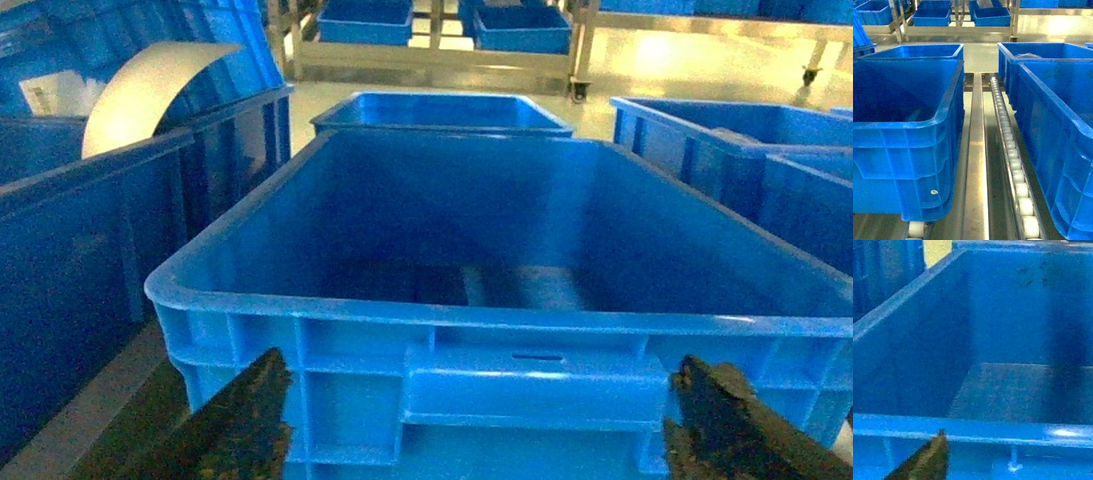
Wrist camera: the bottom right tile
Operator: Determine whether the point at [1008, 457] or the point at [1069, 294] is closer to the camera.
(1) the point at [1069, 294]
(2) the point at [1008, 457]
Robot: 2
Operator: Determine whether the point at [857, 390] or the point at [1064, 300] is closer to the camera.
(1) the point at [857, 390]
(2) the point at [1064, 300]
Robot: 1
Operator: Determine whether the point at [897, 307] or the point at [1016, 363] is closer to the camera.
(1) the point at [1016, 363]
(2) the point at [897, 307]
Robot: 2
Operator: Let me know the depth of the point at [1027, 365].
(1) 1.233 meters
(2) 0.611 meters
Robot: 2
